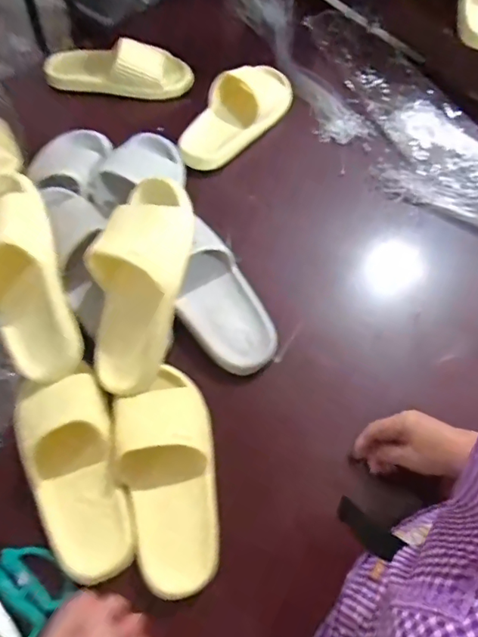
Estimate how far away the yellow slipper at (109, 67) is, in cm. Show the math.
Opposite edges: (45, 60), (194, 76)
True span parallel to the image plane ≈ 26.0 cm
Span in the image = √((194 − 45)² + (76 − 60)²) = 150 px
Focal length ≈ 490 px
Distance from the camera = focal length × true span ÷ span in the image = 490 × 26.0 ÷ 150 = 84.9 cm
